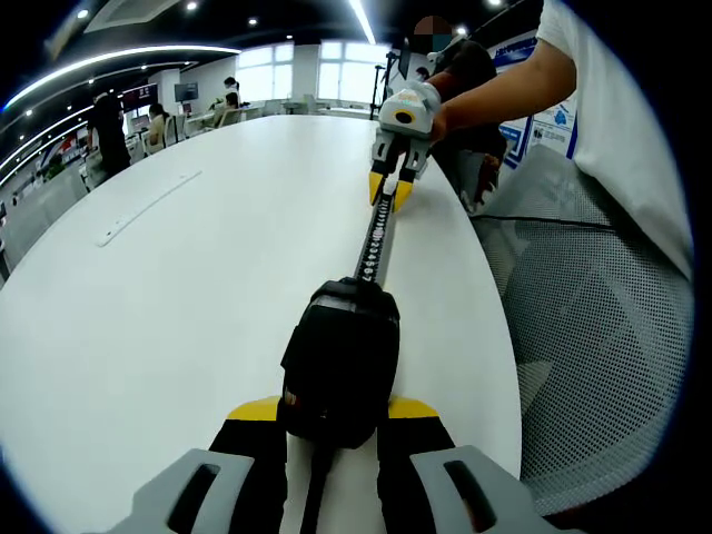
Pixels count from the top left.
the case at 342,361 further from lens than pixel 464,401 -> no
